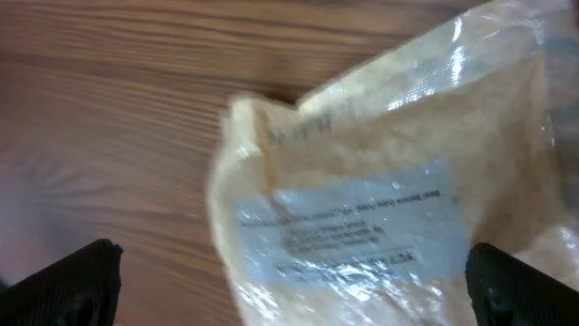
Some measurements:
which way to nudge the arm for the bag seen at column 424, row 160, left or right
Right
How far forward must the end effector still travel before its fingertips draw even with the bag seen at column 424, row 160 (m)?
0.031 m
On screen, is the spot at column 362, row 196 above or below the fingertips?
Above
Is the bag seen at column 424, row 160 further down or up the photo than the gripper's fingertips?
Up
